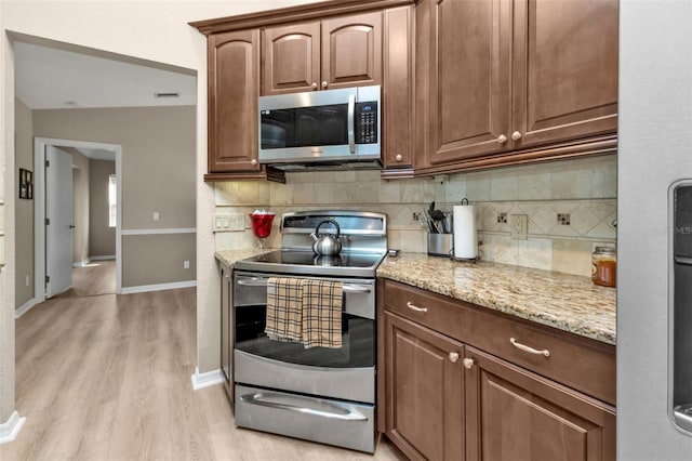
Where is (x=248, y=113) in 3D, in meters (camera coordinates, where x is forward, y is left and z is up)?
(2.03, 0.62, 0.74)

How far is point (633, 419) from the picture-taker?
62 centimetres

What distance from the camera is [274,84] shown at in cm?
199

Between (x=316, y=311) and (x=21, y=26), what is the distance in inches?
83.5

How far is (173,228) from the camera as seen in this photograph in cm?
510

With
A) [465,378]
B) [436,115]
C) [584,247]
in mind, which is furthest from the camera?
[436,115]

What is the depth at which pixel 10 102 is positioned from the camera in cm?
169

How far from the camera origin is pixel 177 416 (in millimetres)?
1876

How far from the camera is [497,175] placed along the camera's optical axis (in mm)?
1730

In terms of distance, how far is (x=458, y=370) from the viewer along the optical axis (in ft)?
3.79

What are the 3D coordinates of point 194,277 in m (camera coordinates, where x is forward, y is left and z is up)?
(5.27, 2.48, -0.77)

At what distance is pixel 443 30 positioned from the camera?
1555 millimetres

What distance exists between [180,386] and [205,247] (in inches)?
37.9

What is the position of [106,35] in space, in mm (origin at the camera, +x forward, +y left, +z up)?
(1863, 1383, 1127)

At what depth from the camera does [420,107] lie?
172 centimetres

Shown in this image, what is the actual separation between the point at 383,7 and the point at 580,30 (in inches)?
43.3

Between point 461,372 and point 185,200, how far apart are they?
510 centimetres

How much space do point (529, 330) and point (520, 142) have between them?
72 cm

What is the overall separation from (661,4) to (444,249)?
4.56ft

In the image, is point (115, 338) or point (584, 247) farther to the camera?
point (115, 338)

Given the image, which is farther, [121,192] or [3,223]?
[121,192]

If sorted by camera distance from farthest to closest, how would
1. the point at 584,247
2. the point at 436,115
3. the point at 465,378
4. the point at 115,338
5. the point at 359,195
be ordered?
the point at 115,338
the point at 359,195
the point at 436,115
the point at 584,247
the point at 465,378
